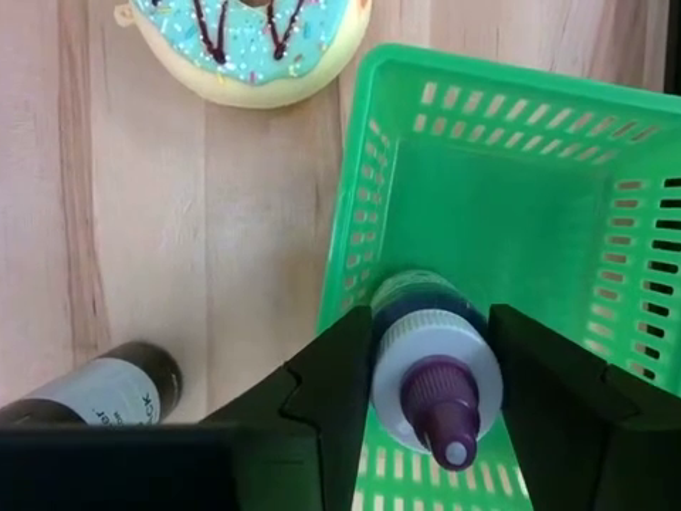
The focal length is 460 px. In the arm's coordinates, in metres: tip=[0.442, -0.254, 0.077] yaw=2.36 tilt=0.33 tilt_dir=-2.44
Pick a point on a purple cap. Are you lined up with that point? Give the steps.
Purple cap: at (444, 400)
Where the gripper would land: (440, 328)
Offset right in the picture ≈ -0.003 m
Offset up in the picture ≈ -0.007 m
Picture right, in the arm's axes = (cos(yaw), sin(yaw)) = (cos(2.36), sin(2.36)) = (-0.710, 0.704)
Picture up, in the arm's axes = (-sin(yaw), cos(yaw)) = (-0.704, -0.710)
Move = offset right * picture right + offset up * picture up = -0.003 * (-0.710, 0.704) + (-0.007) * (-0.704, -0.710) = (0.007, 0.003) m
Target = tip + move = (0.442, -0.254) + (0.007, 0.003) = (0.449, -0.251) m
Length of the move = sqrt(0.007^2 + 0.003^2) = 0.008 m
Lined up (within 0.02 m)? 0.008 < 0.02, so yes
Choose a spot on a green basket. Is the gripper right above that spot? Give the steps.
Green basket: at (541, 213)
Where the gripper would land: (440, 328)
Offset right in the picture ≈ 0.050 m
Offset up in the picture ≈ 0.032 m
Picture right, in the arm's axes = (cos(yaw), sin(yaw)) = (cos(2.36), sin(2.36)) = (-0.710, 0.704)
Picture up, in the arm's axes = (-sin(yaw), cos(yaw)) = (-0.704, -0.710)
Move = offset right * picture right + offset up * picture up = 0.050 * (-0.710, 0.704) + 0.032 * (-0.704, -0.710) = (-0.058, 0.012) m
Target = tip + move = (0.442, -0.254) + (-0.058, 0.012) = (0.384, -0.242) m
Length of the move = sqrt((-0.058)^2 + 0.012^2) = 0.059 m
Lined up (within 0.02 m)? 0.059 >= 0.02, so no
